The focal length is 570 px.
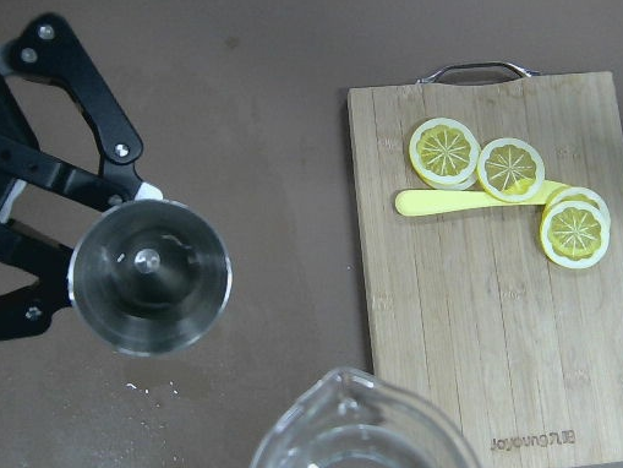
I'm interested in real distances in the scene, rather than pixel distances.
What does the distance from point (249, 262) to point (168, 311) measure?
288 millimetres

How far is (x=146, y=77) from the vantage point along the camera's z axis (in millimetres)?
497

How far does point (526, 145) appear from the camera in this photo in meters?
0.487

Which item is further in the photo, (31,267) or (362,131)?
(362,131)

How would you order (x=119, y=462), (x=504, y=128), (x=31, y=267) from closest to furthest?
(x=31, y=267)
(x=119, y=462)
(x=504, y=128)

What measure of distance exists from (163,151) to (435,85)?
0.245 m

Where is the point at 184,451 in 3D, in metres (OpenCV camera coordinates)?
(-0.103, 0.175, 0.463)

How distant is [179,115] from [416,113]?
20.8cm

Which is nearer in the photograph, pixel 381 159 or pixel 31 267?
pixel 31 267

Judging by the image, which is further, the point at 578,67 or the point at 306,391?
the point at 578,67

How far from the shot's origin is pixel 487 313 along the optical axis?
0.474m

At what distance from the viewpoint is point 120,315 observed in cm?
18.6

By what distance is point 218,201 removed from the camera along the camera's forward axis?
1.602 ft

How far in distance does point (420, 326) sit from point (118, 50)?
0.357 m

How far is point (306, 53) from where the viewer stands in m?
0.509

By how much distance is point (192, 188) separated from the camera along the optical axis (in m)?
0.488

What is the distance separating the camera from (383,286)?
0.472m

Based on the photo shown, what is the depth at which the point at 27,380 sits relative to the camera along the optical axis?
0.462 m

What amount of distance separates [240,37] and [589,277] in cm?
37.0

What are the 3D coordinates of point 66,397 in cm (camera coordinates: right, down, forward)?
(-19.8, 13.2, 46.2)

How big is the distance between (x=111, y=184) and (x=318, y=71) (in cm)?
33.2

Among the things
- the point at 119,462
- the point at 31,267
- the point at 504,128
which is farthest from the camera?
the point at 504,128

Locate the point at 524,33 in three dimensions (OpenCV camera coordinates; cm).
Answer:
(19.9, -18.7, 52.2)
